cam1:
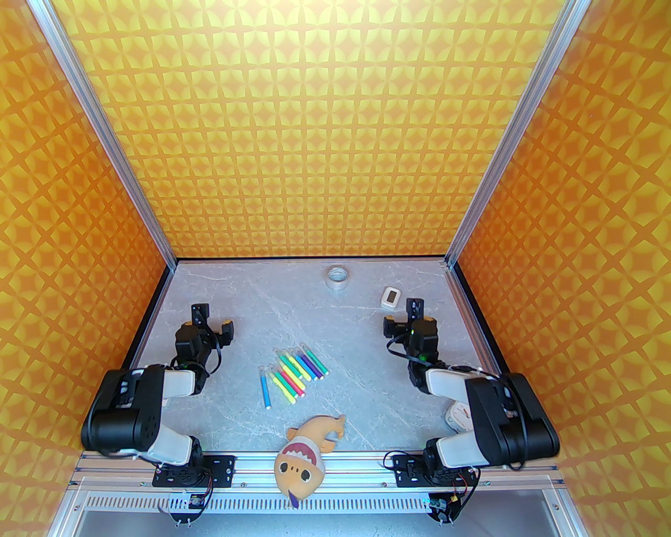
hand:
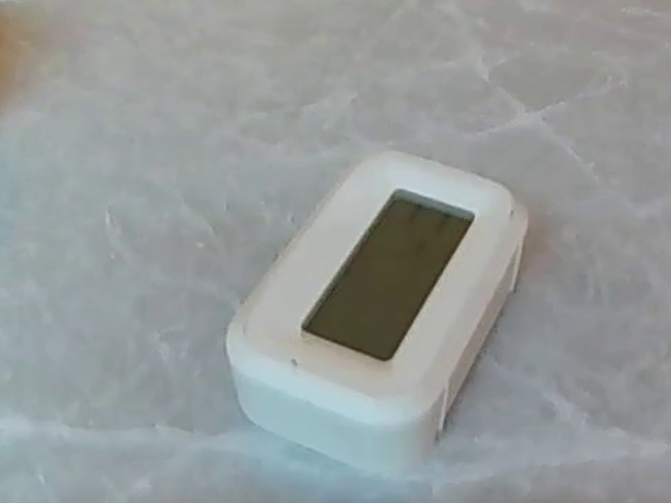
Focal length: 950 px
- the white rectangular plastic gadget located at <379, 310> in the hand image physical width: 6 cm
